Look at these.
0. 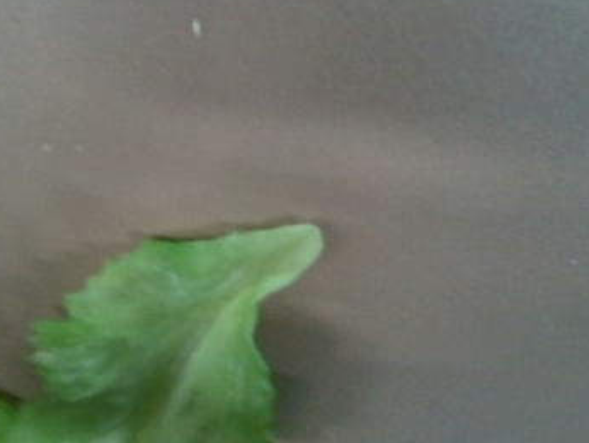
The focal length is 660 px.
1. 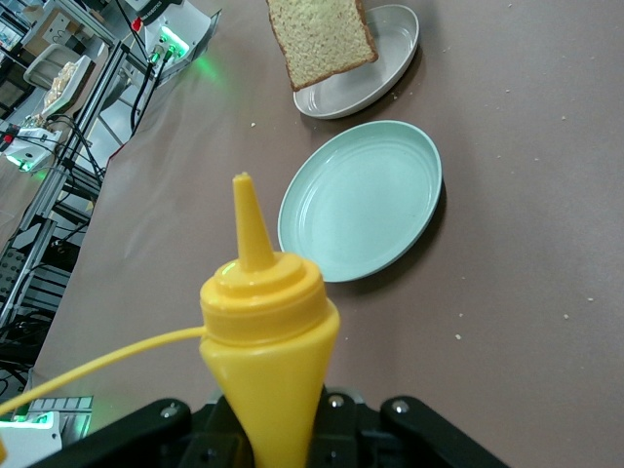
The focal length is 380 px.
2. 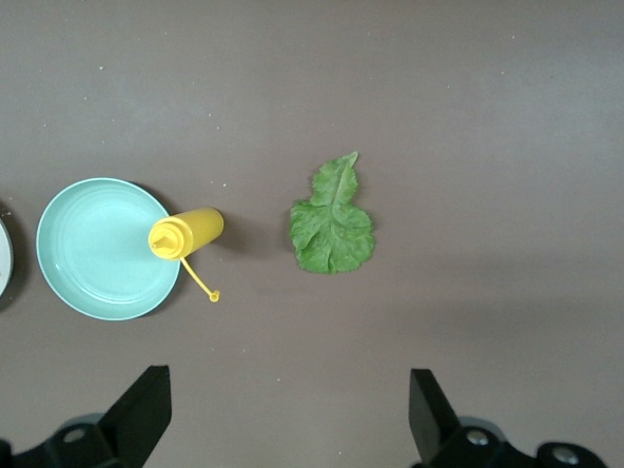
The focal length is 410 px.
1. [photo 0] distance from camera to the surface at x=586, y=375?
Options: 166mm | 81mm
166mm
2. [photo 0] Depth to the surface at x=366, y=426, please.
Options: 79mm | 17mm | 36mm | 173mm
173mm
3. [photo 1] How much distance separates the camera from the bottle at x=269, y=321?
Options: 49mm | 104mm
104mm
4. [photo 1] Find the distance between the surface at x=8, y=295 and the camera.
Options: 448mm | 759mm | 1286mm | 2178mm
1286mm
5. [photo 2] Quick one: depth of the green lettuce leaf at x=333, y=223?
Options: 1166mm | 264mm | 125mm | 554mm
554mm
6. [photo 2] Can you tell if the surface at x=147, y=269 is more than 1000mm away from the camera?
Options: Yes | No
No
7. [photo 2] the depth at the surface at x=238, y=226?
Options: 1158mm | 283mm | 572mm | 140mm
572mm
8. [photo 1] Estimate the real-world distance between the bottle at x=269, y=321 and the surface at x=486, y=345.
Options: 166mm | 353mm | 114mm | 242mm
242mm
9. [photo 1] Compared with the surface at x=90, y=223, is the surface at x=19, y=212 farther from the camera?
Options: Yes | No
Yes
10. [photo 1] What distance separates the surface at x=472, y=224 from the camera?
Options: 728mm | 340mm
340mm
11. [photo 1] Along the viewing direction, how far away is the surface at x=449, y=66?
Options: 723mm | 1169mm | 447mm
447mm
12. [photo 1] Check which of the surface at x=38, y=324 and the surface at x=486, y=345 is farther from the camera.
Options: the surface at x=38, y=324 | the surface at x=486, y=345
the surface at x=38, y=324
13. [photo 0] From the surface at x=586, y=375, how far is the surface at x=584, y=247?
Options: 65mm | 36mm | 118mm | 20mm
36mm
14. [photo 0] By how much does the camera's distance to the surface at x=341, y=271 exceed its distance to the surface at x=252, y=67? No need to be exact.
21mm.
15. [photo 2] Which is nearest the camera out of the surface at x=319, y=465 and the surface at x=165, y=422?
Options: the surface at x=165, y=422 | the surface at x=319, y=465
the surface at x=165, y=422
